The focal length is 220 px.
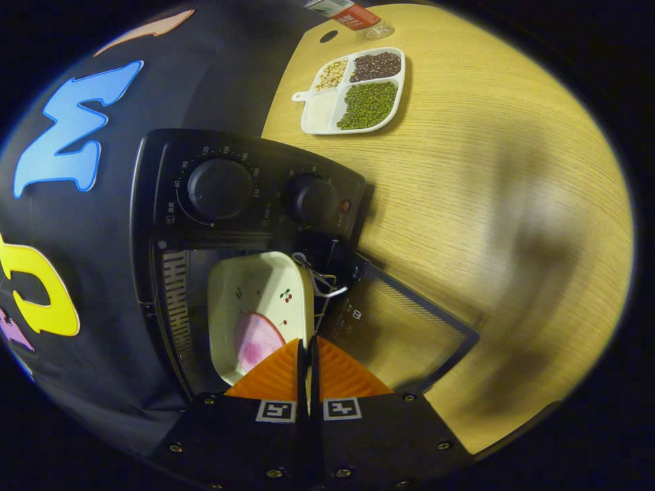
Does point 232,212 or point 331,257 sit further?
point 331,257

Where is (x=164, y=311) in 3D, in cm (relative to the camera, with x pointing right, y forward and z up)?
(-11.4, 11.7, -5.3)

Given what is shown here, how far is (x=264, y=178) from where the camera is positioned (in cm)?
12.3

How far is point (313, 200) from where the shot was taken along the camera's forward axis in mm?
139

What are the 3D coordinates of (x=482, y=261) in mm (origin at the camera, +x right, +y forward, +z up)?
(113, 129, -12)

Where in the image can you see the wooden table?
(493, 204)

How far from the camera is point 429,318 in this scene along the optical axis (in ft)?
0.39

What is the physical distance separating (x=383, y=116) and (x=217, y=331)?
28.5cm

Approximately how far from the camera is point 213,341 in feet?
0.58

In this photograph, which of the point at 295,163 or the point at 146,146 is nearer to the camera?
the point at 146,146

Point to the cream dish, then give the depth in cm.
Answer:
(262, 299), 16.2 cm

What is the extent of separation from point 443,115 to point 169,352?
1.078ft

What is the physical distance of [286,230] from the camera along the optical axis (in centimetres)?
15.0

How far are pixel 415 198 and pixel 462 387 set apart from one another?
7.44 inches

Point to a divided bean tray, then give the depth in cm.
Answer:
(354,91), 18.3 cm

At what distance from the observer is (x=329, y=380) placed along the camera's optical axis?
0.09 metres

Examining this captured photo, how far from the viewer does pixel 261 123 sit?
0.37 m

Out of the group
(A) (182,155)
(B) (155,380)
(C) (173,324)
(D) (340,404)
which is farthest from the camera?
(B) (155,380)

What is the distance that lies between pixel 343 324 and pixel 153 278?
15.3 centimetres

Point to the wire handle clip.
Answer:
[320, 276]

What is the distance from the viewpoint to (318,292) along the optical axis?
15.6 cm
